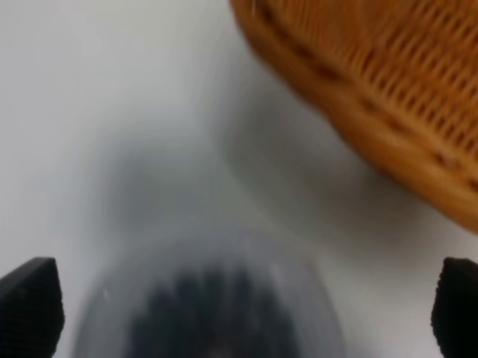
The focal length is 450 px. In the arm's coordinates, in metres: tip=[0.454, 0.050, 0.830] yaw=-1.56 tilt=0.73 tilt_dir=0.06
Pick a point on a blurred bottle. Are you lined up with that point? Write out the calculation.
Blurred bottle: pixel (210, 299)
Spot straight below the gripper: (248, 311)
Gap right in the image ≈ -0.018 m
Gap up in the image ≈ 0.005 m
Image right, in the arm's axes = (cos(yaw), sin(yaw)) = (cos(-1.56), sin(-1.56)) = (0.011, -1.000)
Image up, in the arm's axes = (-sin(yaw), cos(yaw)) = (1.000, 0.011)
Move = gap right × image right + gap up × image up = -0.018 × (0.011, -1.000) + 0.005 × (1.000, 0.011) = (0.005, 0.018) m
Target = tip + move = (0.454, 0.050) + (0.005, 0.018) = (0.459, 0.068) m
Distance to move = √(0.005² + 0.018²) = 0.019 m
Lined up (within 0.02 m)? 0.019 < 0.02, so yes
